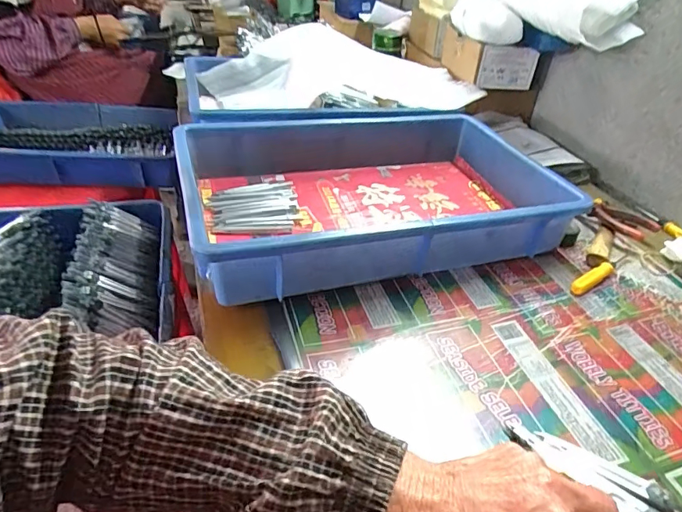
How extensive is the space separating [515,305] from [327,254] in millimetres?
206

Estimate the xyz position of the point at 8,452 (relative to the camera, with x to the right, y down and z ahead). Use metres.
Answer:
(-0.160, 0.096, 0.238)

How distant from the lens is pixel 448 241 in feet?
1.506

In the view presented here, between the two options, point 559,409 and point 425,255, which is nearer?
point 559,409

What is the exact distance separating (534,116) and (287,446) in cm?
77.9

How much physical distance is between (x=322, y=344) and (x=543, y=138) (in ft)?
1.827

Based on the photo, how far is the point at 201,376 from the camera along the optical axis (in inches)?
10.67

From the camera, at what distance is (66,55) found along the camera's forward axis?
121.0 cm

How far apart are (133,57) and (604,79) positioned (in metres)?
1.185

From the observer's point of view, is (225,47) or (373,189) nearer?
(373,189)

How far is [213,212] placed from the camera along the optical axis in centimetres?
55.6

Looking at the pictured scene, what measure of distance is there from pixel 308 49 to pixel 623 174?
1.926ft

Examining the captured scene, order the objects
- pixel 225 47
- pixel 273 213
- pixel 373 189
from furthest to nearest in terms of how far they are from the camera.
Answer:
pixel 225 47, pixel 373 189, pixel 273 213

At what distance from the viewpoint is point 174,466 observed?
0.829 feet

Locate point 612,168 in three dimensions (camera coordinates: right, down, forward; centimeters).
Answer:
(42.5, -13.6, 68.6)

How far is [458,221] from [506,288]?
105 millimetres

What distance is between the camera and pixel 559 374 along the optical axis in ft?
1.299

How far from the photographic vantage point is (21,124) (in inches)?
42.25

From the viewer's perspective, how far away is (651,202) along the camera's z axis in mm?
629

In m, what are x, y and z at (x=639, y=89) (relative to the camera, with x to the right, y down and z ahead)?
(0.430, -0.239, 0.629)

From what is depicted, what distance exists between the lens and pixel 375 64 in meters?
0.892

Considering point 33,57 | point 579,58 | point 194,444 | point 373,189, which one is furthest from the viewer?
point 33,57

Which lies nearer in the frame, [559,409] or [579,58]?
[559,409]
